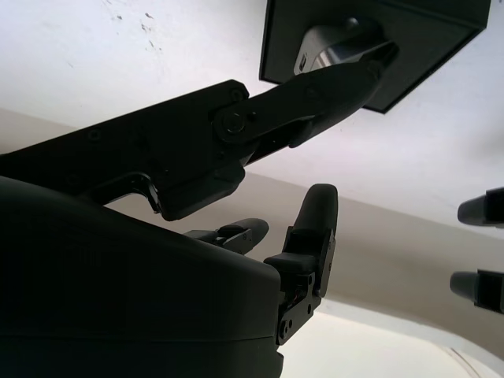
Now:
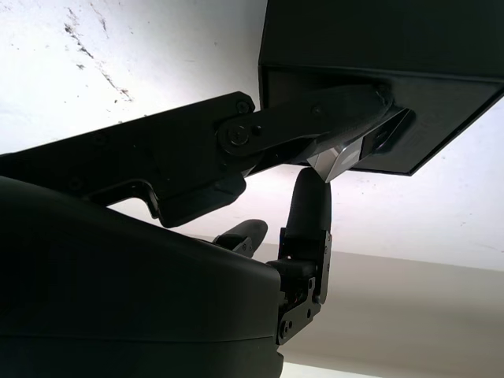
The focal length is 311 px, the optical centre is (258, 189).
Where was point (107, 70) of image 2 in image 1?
out of view
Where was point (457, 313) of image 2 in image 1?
[401, 255]
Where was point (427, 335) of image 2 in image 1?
[371, 270]
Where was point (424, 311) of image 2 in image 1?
[373, 250]
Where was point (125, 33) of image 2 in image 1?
out of view
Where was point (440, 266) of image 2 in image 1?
[396, 214]
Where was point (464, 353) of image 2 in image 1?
[397, 287]
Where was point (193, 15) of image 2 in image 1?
out of view
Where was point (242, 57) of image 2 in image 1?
out of view
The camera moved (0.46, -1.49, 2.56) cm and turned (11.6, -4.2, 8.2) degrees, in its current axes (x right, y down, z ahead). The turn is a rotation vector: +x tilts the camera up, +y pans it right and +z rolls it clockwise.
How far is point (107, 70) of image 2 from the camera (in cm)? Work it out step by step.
Same point in image 1: out of view, so can't triangulate
Depth ≈ 19.2 cm
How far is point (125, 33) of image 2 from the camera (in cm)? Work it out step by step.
Same point in image 1: out of view, so can't triangulate
Depth ≈ 16.1 cm
